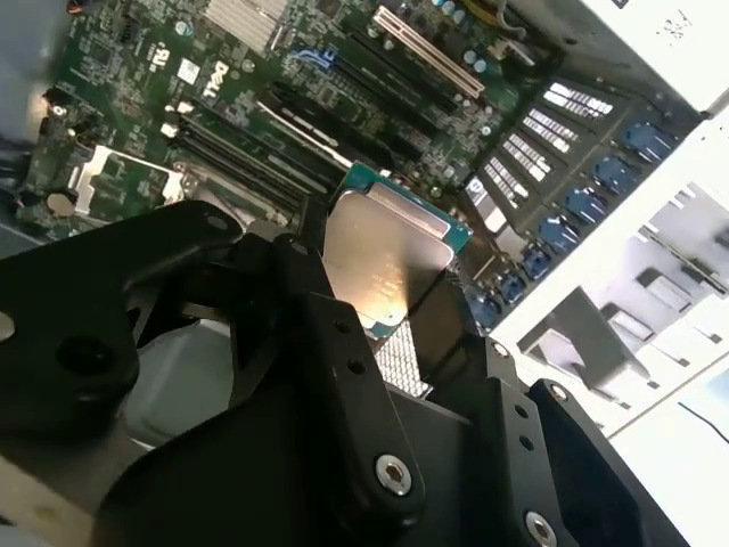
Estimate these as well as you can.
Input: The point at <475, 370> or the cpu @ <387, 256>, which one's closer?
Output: The point at <475, 370>
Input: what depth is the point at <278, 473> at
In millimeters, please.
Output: 65 millimeters
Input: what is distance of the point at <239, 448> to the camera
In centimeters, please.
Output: 6.5 centimeters
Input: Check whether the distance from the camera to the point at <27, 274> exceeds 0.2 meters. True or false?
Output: False
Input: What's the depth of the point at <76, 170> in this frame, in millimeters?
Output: 306 millimeters
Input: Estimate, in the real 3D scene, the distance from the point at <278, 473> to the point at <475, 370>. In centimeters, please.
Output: 6.0 centimeters
